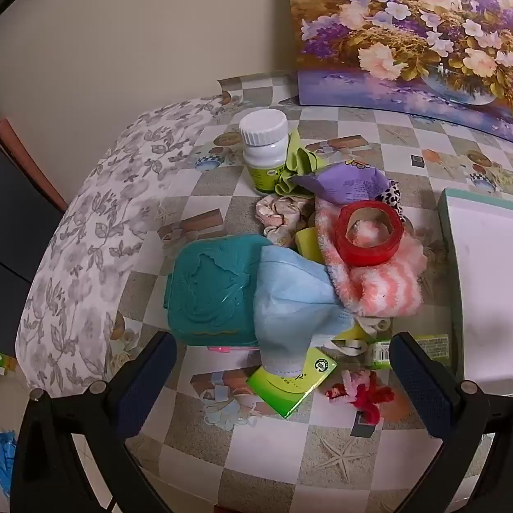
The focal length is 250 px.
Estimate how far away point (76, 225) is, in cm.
36.8
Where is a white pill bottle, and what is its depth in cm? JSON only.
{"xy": [264, 148], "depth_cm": 23.7}
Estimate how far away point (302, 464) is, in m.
0.168
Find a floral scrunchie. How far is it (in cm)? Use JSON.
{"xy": [282, 220], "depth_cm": 25.9}
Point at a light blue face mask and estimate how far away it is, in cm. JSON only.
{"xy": [294, 296], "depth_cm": 14.7}
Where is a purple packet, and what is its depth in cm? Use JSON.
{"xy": [347, 182], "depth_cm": 21.2}
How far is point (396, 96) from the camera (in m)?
0.347
